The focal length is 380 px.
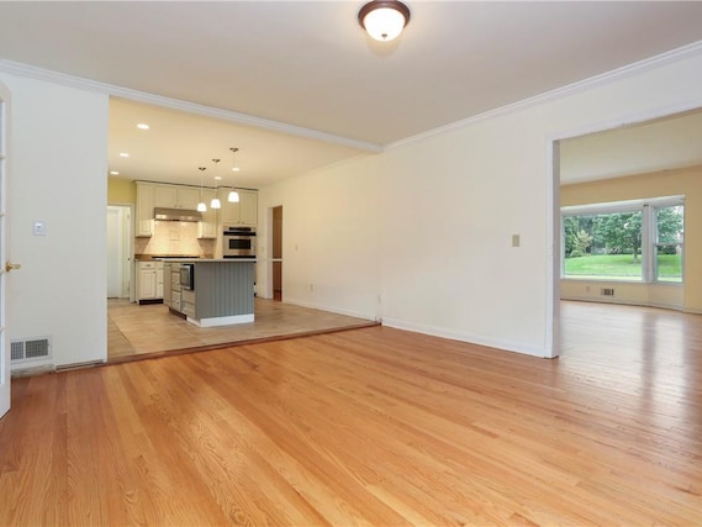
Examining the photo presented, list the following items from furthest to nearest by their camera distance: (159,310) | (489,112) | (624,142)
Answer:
1. (159,310)
2. (624,142)
3. (489,112)

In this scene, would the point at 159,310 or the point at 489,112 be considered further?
the point at 159,310

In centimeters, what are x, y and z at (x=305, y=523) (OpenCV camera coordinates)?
(-16, 95, 140)

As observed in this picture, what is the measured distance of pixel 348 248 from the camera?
246 inches

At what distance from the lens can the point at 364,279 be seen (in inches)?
233

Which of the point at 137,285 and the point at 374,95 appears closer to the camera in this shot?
the point at 374,95

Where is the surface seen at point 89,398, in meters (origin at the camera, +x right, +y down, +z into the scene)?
(-1.77, 0.92, 2.68)

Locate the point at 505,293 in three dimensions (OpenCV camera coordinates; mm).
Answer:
(1624, 310, 3951)

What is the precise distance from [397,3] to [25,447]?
10.3 feet

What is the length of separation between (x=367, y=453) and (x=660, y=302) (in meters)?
7.99

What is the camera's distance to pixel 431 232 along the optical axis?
477 centimetres

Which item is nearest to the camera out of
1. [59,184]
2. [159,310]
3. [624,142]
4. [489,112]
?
[59,184]

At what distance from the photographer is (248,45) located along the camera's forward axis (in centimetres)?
280

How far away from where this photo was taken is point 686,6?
225 cm

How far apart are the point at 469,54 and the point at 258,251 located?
6684 millimetres

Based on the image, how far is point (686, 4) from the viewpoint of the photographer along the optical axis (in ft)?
7.30

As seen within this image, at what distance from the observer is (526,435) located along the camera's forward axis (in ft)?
6.77

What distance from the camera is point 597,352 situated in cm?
388

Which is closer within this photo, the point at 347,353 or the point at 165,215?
the point at 347,353

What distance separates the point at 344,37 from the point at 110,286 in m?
7.83

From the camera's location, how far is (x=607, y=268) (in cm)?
818

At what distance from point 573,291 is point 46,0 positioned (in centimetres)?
966

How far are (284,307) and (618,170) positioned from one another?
6630mm
